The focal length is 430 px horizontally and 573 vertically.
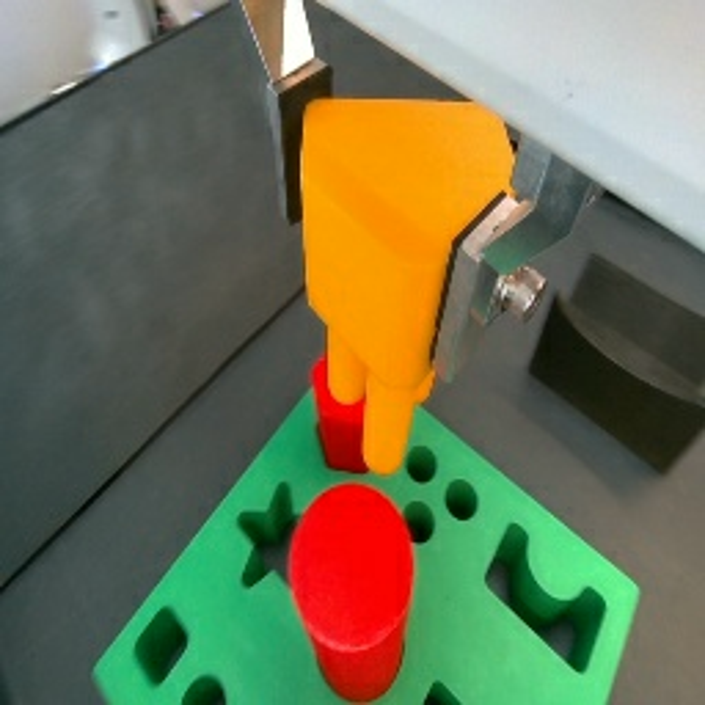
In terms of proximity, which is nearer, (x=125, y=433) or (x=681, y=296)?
(x=125, y=433)

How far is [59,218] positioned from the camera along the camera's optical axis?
34.2 cm

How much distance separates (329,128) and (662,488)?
34.4 cm

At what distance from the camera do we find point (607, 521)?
1.055ft

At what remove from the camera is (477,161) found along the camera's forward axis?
0.437 feet

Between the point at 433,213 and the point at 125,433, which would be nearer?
the point at 433,213

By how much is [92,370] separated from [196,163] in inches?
6.46

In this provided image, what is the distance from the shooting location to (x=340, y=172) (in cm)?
13.0

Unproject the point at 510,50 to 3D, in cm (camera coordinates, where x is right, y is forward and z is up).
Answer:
(2.8, 7.1, 3.8)

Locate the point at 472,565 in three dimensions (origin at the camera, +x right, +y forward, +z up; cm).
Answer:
(7.9, 26.5, -9.8)

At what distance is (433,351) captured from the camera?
13.8 cm

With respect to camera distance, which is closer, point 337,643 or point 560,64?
point 560,64

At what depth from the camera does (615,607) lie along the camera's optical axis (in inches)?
9.80

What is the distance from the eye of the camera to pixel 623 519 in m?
0.322

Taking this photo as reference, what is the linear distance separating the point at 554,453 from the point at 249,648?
0.848 ft

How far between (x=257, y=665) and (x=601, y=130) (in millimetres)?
258

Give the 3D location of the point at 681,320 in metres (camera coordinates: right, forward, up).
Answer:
(0.291, 0.368, 0.022)

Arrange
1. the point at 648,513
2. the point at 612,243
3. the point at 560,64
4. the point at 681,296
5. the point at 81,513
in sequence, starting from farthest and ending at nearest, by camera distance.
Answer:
the point at 612,243, the point at 681,296, the point at 81,513, the point at 648,513, the point at 560,64

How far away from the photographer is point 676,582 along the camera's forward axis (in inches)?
11.77

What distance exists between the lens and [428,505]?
0.936 feet

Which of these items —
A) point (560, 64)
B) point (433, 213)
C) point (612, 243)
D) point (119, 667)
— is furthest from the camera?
point (612, 243)

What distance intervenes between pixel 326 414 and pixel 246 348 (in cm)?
18.3

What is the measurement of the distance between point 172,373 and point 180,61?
0.212 m
